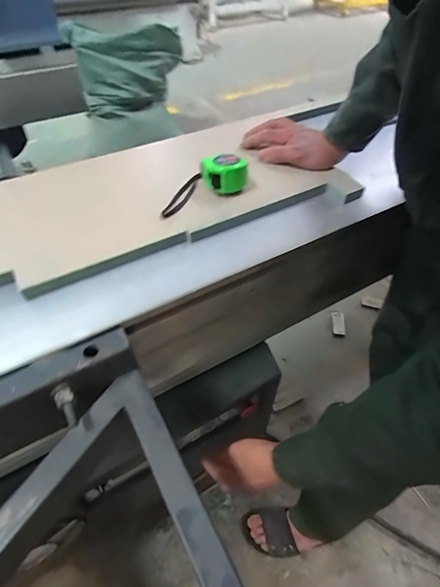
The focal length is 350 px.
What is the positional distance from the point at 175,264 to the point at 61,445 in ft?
0.821

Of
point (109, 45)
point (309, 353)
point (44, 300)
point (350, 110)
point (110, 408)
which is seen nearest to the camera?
point (110, 408)

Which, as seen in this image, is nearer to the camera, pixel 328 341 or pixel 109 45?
pixel 328 341

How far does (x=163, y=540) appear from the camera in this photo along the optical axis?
945 millimetres

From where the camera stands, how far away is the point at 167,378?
1.838 ft

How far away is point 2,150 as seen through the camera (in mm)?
749

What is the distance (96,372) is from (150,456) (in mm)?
102

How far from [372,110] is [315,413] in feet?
3.192

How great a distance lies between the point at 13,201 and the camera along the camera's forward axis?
54.0 centimetres

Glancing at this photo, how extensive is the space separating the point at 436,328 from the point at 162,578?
0.901 meters

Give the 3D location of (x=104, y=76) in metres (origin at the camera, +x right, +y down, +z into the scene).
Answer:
(-0.649, -1.215, 1.932)

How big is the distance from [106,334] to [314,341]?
110.3 cm

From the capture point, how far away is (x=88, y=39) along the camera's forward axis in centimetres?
200.0

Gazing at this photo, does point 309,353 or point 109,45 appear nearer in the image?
point 309,353

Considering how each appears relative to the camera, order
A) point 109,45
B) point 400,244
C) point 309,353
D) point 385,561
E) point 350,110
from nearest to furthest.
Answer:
point 350,110
point 400,244
point 385,561
point 309,353
point 109,45

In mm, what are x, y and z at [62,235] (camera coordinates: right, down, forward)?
(-273, -101, 598)

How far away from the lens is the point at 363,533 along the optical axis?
938 millimetres

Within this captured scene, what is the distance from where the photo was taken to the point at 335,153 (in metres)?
0.557

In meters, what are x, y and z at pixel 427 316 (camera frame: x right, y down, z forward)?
(0.336, 0.037, 0.559)

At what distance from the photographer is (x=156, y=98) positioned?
7.468ft

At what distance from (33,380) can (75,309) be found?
109 mm

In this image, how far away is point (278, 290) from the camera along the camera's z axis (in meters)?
0.556
